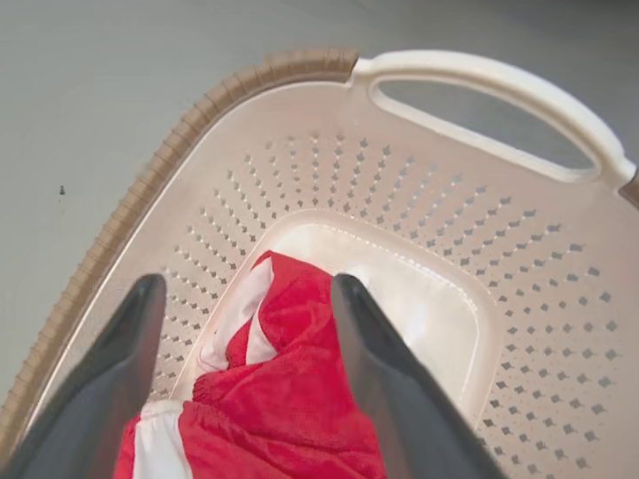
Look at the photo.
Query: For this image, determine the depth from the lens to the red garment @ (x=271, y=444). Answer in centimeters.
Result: 21.3 cm
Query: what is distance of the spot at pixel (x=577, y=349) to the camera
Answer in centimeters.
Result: 21.4 cm
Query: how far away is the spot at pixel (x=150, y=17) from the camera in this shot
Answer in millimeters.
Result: 385 mm
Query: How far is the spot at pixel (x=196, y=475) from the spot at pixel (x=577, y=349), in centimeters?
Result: 19.0 cm
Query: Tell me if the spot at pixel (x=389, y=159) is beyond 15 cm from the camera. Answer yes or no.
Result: yes
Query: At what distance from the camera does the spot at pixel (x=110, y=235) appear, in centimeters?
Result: 18.1 cm
